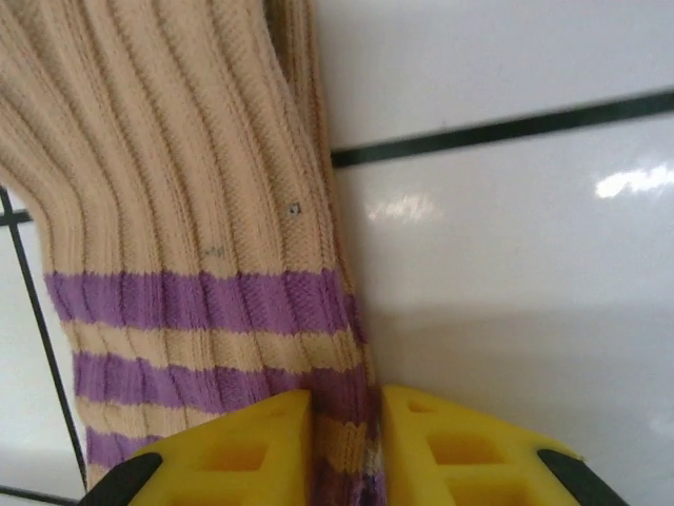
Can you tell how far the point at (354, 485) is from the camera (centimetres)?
8.8 cm

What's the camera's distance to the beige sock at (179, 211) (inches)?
3.4 in

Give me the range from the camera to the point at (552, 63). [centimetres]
7.0 cm

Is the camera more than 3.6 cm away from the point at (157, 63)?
Yes

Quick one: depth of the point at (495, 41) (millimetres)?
72 mm

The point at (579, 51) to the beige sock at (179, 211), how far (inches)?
3.1 in

